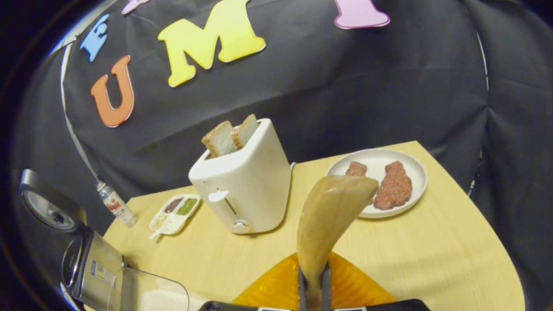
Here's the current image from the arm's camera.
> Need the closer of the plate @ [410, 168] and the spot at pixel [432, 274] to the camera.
Pretty sure it's the spot at pixel [432, 274].
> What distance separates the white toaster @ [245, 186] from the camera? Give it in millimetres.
The white toaster @ [245, 186] sits about 294 mm away.
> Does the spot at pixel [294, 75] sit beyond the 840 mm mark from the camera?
Nope.
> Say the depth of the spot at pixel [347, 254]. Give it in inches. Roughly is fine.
10 in from the camera.
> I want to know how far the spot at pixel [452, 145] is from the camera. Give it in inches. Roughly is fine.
Its depth is about 21 in.
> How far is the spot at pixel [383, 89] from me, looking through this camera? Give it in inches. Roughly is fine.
Approximately 20 in.
